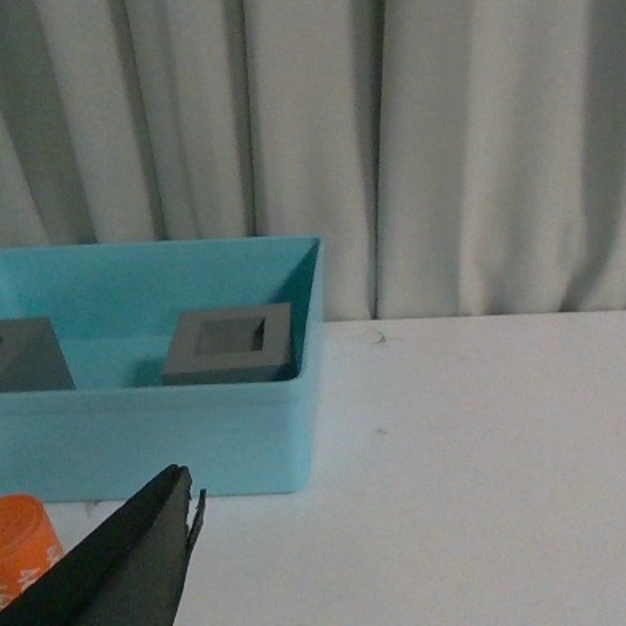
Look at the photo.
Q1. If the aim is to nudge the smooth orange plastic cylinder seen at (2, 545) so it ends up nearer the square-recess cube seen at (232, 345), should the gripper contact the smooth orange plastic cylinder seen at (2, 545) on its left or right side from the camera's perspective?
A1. left

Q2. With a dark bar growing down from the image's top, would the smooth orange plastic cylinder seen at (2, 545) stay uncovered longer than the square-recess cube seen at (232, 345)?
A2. yes

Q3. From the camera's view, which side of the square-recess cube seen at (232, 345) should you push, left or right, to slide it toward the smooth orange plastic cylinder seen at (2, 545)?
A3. right

